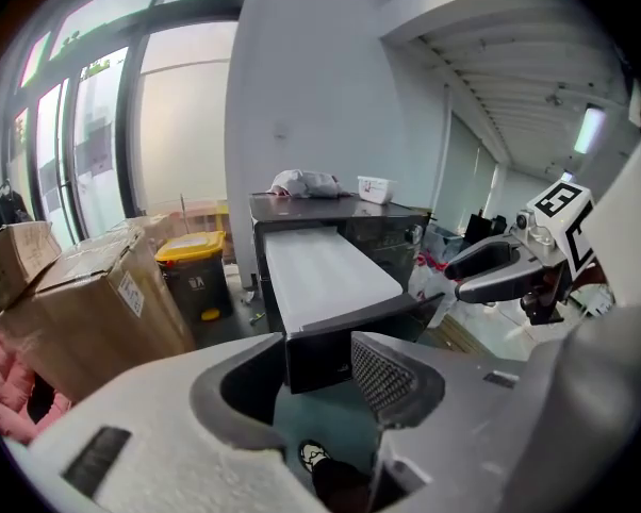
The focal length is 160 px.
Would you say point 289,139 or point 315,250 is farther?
point 289,139

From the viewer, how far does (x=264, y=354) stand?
8.2 centimetres

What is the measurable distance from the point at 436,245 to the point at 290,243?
1.78 m

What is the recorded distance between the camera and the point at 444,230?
1758mm

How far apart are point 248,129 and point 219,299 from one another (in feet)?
3.73

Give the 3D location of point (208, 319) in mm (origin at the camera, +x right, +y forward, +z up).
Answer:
(-762, 916, -437)

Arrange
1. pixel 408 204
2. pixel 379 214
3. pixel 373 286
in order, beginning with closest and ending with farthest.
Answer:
1. pixel 373 286
2. pixel 379 214
3. pixel 408 204

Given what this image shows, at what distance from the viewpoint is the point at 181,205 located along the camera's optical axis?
2.945 ft

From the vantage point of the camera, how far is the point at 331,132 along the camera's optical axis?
102.9cm

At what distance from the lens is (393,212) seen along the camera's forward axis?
18.63 inches

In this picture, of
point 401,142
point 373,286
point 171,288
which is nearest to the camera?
point 373,286

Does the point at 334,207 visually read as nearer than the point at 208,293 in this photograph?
Yes

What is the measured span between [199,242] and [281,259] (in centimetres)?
83.5

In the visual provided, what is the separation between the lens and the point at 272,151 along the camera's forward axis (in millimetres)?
946

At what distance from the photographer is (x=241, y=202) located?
39.67 inches

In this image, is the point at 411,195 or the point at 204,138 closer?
the point at 204,138

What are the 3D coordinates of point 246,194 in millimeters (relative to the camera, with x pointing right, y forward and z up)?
(-509, 1002, 431)

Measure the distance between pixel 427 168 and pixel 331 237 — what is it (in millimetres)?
2030

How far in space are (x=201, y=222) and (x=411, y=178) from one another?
224.6 cm

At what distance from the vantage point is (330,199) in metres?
0.59

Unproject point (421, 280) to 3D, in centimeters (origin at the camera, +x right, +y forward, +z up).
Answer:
(77.0, 111.3, -18.5)

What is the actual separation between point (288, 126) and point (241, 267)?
1116mm

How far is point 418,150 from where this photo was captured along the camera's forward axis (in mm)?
1402
